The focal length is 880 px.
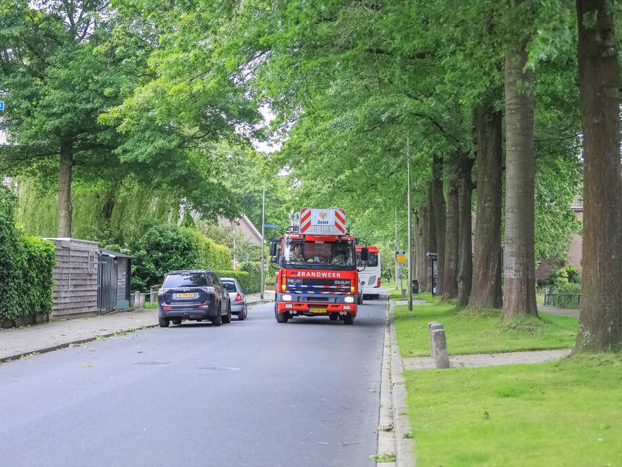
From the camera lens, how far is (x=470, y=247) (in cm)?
2858

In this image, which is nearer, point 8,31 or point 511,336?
point 511,336

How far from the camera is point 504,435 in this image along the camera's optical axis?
7.51 meters

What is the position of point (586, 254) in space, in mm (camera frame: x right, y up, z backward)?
(3664, -273, -11739)

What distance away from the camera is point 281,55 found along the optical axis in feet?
65.1

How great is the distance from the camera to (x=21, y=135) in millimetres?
35130

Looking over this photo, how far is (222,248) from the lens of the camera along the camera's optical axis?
60425 mm

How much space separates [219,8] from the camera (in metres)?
20.9

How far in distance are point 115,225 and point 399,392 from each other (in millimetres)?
33840

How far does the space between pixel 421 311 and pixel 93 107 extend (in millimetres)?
14557

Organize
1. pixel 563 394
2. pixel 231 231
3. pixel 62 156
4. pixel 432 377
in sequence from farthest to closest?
pixel 231 231, pixel 62 156, pixel 432 377, pixel 563 394

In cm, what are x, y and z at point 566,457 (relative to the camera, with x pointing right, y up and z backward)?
(187, -164, -647)

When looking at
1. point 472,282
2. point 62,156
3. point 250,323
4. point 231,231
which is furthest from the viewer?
point 231,231

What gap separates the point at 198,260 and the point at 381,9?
29059 mm

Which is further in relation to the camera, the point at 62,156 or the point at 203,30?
the point at 62,156

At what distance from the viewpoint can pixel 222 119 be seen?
37.9 metres

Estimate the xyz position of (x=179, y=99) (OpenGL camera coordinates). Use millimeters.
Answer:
(-3318, 3369, -22229)

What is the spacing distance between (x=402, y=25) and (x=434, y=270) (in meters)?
36.1

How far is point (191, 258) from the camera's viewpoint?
148 feet

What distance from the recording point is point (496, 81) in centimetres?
1992

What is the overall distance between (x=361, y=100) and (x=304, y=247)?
5.05 metres

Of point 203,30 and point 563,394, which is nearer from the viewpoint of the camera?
point 563,394

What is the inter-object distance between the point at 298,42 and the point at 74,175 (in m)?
21.8
